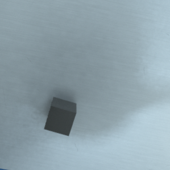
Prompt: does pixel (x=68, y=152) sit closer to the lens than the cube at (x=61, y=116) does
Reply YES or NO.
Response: NO.

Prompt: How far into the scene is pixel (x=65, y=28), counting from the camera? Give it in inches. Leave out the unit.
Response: 8.2

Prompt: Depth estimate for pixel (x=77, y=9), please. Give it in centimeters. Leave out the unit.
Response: 20.5

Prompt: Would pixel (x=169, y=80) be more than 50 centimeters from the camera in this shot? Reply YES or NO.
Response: NO.

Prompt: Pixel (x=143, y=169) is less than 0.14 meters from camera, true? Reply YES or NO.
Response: NO.

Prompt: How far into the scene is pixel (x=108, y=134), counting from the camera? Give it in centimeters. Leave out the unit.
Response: 24.0

